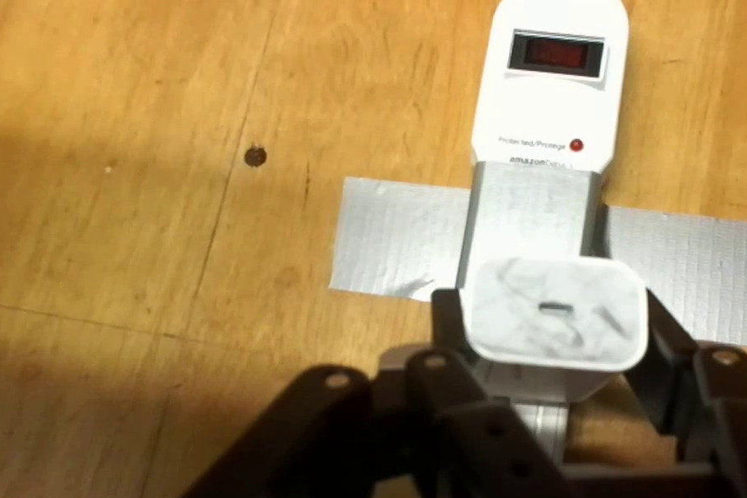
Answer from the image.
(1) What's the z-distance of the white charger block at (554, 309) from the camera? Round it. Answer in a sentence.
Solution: The depth of the white charger block at (554, 309) is 14 centimetres.
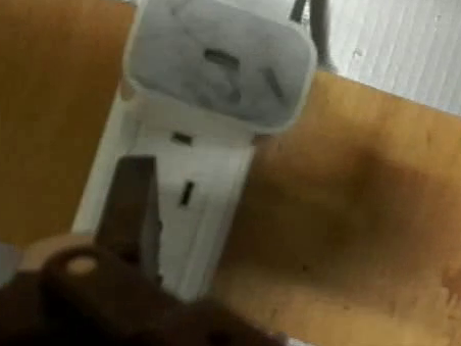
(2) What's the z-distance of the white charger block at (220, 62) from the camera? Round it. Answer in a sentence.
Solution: The depth of the white charger block at (220, 62) is 17 centimetres.
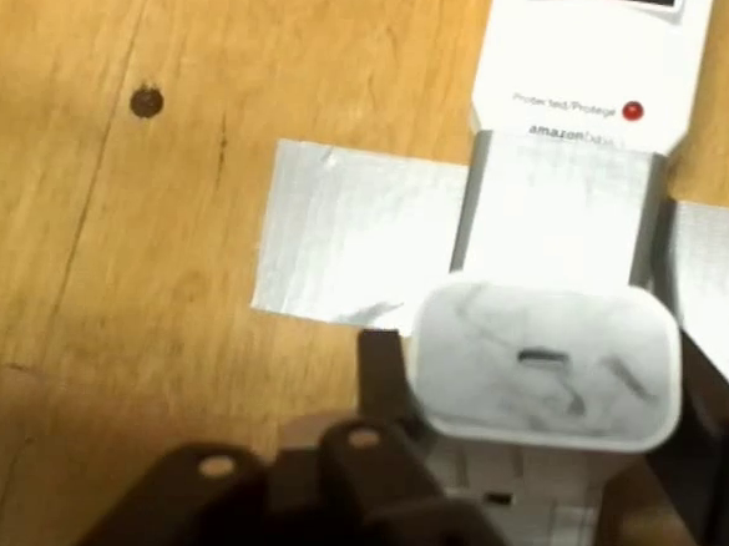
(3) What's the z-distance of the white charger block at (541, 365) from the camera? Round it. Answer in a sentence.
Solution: The depth of the white charger block at (541, 365) is 14 centimetres.
